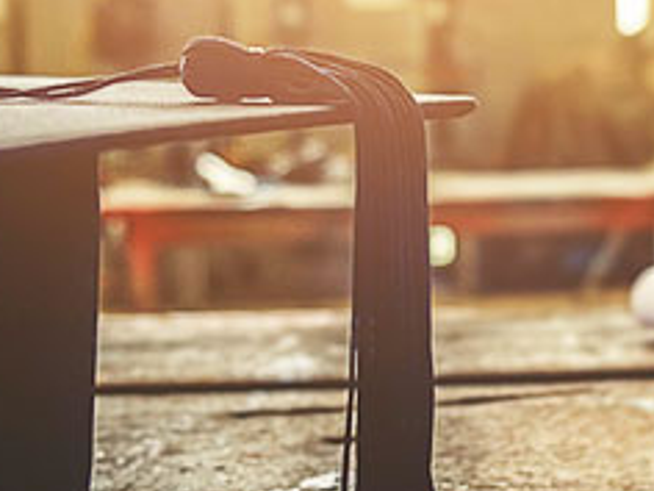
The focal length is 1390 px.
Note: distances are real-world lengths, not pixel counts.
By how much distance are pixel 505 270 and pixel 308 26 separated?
1638 millimetres

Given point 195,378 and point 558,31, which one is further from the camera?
point 558,31

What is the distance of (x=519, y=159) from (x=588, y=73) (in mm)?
540

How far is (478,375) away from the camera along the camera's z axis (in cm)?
106

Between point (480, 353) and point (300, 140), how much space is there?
3.79 meters

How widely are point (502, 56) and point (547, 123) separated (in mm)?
442

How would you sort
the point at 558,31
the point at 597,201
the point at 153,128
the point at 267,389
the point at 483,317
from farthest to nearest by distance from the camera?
the point at 558,31, the point at 597,201, the point at 483,317, the point at 267,389, the point at 153,128

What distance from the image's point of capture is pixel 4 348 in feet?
1.58

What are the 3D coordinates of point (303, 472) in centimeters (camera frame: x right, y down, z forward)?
(-1, 13, 78)

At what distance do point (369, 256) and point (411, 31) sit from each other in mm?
6331

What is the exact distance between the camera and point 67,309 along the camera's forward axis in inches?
20.7

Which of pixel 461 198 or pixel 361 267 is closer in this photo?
pixel 361 267

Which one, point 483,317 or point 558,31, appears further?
point 558,31

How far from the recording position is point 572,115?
6.53m

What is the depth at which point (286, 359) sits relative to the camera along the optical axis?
118 centimetres

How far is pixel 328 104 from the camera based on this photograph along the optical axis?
1.80 feet

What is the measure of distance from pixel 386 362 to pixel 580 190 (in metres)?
3.12

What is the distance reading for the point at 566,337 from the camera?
1.24 meters

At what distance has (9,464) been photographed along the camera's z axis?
49cm

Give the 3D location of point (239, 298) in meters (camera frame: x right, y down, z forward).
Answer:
(-0.37, 0.23, 6.09)

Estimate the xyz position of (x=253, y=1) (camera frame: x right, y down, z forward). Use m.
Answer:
(-0.34, -1.16, 6.74)

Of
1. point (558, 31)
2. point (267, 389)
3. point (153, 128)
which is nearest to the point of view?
point (153, 128)

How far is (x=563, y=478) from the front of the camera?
730 mm
